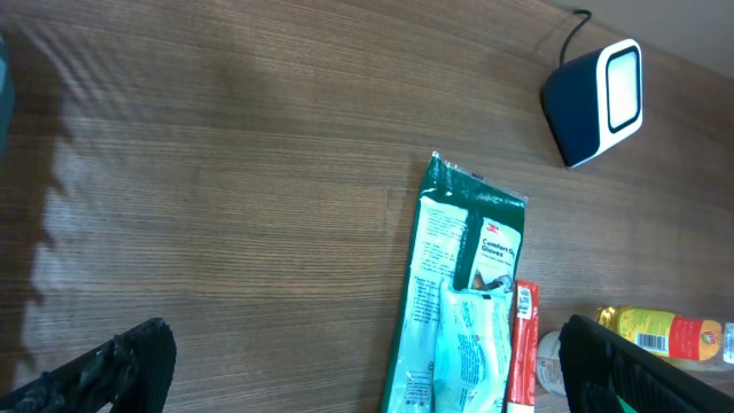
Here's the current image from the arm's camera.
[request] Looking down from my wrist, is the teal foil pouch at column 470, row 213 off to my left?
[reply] no
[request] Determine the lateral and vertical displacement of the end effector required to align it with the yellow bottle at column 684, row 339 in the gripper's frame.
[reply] 31.3 cm to the right / 20.5 cm down
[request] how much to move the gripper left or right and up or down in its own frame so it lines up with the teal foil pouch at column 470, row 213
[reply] 10.2 cm to the right / 9.7 cm down
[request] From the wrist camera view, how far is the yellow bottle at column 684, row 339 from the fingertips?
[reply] 42.4 cm
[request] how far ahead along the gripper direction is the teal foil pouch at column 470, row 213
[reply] 26.1 cm
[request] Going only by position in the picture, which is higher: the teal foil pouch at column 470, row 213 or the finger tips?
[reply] the teal foil pouch at column 470, row 213
